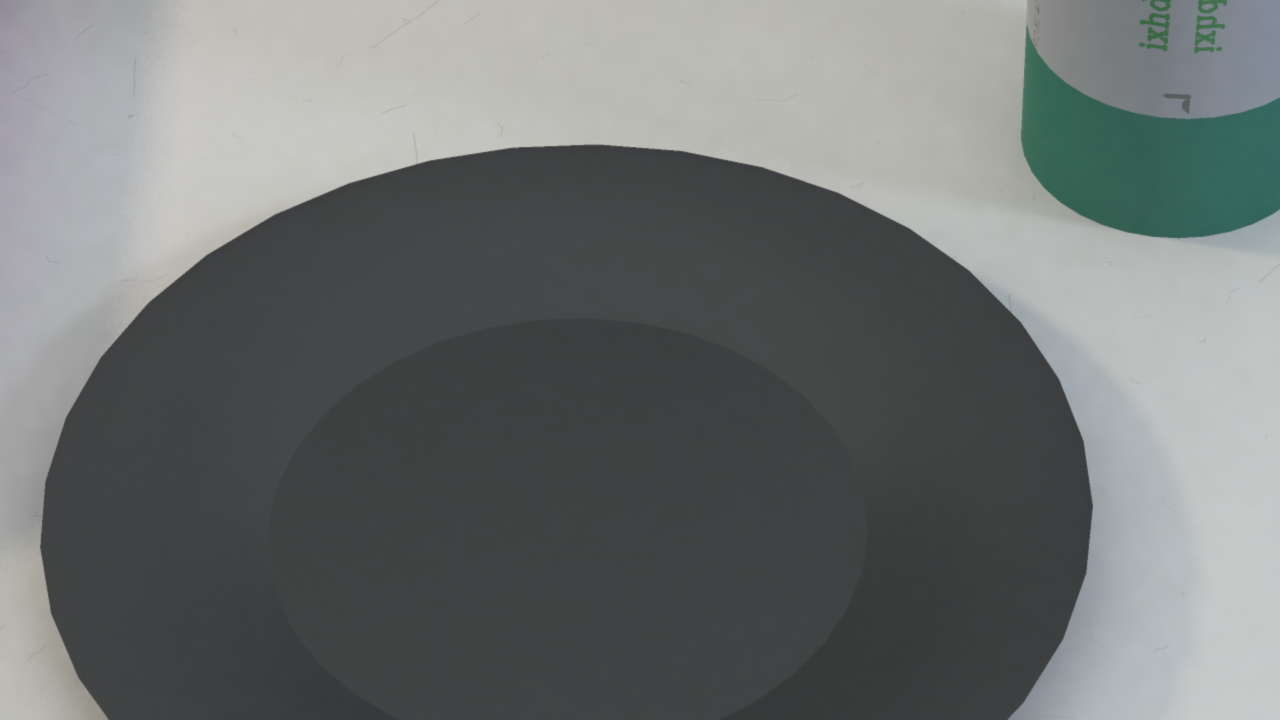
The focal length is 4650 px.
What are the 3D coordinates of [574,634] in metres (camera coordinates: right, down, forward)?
(-0.015, 0.063, 1.070)

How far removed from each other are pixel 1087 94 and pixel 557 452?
0.526 feet

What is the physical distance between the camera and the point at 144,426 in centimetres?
111.0

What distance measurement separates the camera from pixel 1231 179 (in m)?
1.156

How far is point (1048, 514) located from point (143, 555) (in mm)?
211

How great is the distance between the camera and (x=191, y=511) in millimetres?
1093

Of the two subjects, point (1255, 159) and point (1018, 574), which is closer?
point (1018, 574)

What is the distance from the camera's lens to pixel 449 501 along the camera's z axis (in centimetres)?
110.2

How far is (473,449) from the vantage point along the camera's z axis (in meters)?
1.114

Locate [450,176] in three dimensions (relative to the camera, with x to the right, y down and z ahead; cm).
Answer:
(-4.8, -4.6, 116.8)

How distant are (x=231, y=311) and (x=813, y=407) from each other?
0.145 meters

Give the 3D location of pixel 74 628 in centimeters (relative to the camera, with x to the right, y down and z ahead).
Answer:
(-12.9, 6.1, 106.0)

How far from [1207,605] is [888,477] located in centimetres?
8.2

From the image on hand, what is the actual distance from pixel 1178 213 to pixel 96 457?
0.277m

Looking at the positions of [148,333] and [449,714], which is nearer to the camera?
[449,714]

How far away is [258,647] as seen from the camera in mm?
1065

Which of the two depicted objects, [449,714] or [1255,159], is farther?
[1255,159]

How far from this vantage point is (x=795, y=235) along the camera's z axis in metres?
1.153

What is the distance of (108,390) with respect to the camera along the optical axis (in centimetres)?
111.6

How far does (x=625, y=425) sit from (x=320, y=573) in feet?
0.280

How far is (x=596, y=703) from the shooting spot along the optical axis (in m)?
1.055
